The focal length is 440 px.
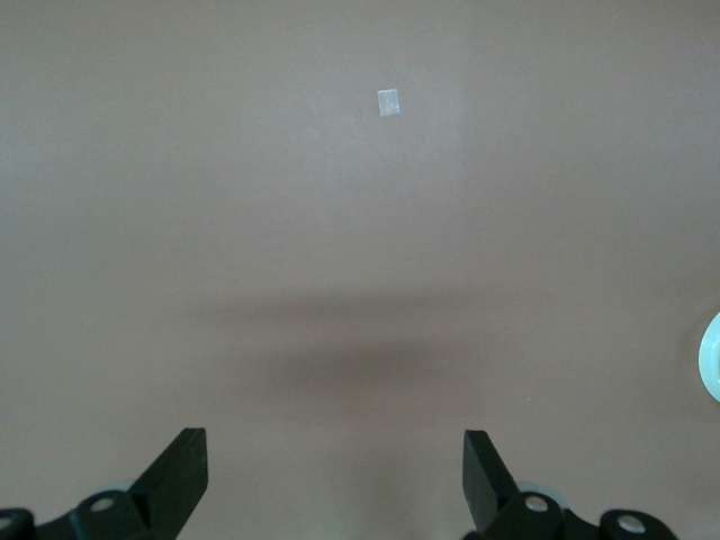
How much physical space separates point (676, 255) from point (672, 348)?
129mm

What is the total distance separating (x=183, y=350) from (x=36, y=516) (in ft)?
1.127

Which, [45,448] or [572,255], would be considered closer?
[572,255]

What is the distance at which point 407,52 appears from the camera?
1.723 feet

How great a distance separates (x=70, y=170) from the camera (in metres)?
0.545

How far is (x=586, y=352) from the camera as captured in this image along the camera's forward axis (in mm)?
595

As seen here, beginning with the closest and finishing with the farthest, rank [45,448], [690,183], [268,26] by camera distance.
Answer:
[268,26] → [690,183] → [45,448]

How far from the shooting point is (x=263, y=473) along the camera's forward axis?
62.2 centimetres

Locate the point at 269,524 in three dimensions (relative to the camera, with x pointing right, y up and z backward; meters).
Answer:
(-0.139, -0.369, -0.638)

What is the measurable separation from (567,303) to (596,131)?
8.78 inches

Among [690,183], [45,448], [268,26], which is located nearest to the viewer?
[268,26]

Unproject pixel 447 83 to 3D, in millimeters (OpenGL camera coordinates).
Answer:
(103, 234, -532)

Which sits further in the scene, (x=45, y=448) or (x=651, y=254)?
(x=45, y=448)

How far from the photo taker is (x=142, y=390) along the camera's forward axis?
1.963ft

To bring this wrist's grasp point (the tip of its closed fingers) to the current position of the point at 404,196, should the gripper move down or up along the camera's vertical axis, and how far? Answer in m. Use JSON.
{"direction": "up", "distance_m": 0.162}

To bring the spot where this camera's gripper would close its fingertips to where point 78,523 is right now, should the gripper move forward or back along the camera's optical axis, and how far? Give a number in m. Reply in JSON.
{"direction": "back", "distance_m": 0.067}

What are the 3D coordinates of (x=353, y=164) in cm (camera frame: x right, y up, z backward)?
(-1.2, 13.8, -54.7)

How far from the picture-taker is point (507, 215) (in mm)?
561

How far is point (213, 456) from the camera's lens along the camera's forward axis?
0.617 m

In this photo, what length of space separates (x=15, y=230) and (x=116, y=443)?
31.8 cm

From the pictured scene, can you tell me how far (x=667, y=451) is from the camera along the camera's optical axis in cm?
62.4

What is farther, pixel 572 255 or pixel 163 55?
pixel 572 255

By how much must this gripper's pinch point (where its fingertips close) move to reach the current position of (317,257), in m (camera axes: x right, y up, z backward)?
(-0.049, 0.085, -0.403)

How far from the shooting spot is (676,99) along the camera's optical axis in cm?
53.8

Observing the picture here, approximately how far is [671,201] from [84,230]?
29.91 inches

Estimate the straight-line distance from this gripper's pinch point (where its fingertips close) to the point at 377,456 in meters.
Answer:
0.497

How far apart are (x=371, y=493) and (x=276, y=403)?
0.638 ft
